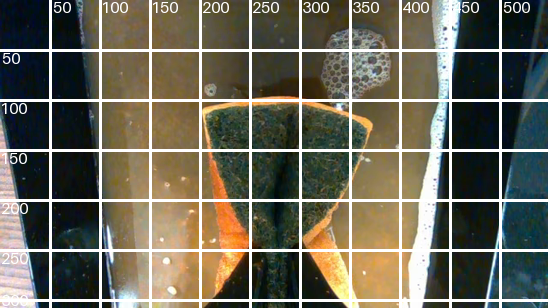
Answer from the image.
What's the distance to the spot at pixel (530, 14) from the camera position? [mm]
90 mm.
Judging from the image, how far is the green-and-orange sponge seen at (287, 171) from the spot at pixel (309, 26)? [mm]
74 mm.
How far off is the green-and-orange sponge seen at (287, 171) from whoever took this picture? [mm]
88 mm.
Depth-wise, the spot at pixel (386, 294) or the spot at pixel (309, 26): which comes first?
The spot at pixel (309, 26).
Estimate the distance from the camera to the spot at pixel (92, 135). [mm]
139 mm.
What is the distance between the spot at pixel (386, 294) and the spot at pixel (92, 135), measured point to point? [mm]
176 mm.
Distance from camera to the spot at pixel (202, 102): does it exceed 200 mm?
No.
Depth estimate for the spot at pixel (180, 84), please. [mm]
133 mm.
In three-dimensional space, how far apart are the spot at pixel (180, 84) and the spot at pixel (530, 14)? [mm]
136 mm.
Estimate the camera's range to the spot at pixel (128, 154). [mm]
141 mm.
